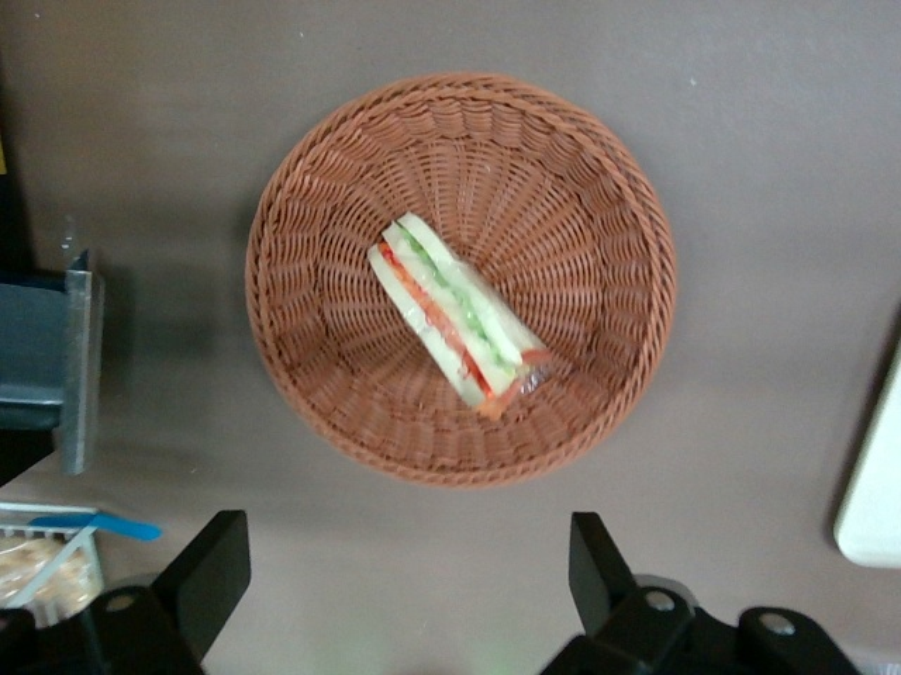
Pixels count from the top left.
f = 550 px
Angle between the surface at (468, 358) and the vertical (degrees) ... 47
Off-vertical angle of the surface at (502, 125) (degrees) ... 30
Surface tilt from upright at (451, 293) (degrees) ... 41
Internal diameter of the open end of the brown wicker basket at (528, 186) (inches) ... 10.8
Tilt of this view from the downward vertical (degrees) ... 21
